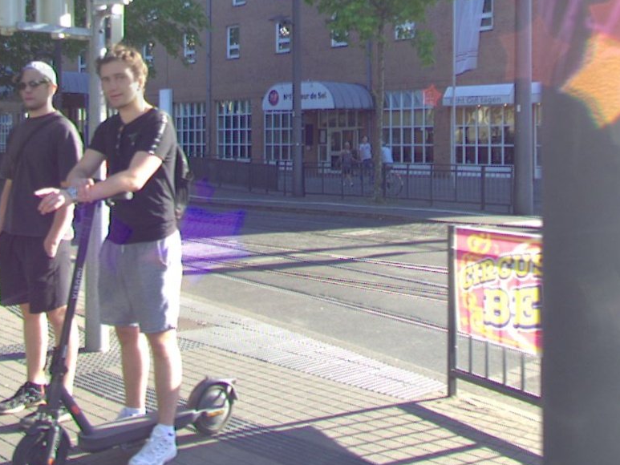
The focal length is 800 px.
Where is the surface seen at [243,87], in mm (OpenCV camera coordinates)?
(-3529, -7460, 41848)

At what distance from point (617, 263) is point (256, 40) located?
32.9 metres

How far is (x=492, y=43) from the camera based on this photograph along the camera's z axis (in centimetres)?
3142

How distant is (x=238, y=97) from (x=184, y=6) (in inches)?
643

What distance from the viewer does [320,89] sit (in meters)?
34.3

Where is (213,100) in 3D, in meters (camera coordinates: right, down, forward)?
(-5.31, -7.12, 43.81)

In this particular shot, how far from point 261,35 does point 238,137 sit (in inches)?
217

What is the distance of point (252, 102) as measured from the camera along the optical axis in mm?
41538

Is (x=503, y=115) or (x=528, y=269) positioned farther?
(x=503, y=115)

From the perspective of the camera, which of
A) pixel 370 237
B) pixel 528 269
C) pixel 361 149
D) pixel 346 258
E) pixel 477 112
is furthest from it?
pixel 477 112

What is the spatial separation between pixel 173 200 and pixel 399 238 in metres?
9.53

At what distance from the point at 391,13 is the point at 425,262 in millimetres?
11435

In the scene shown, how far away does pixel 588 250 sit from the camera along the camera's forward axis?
37.8 ft

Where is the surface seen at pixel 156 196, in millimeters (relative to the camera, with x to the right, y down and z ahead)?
(-684, -159, 3584)

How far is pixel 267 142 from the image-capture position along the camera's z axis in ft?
136

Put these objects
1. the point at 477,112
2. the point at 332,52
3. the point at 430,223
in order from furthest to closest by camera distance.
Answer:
1. the point at 332,52
2. the point at 477,112
3. the point at 430,223

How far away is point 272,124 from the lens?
40938mm

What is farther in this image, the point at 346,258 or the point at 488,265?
the point at 346,258

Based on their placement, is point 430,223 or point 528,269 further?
point 430,223

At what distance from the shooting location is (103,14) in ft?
17.5

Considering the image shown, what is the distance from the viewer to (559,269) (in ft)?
31.6

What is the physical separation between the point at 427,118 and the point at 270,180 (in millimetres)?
13531

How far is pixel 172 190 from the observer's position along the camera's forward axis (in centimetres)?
363
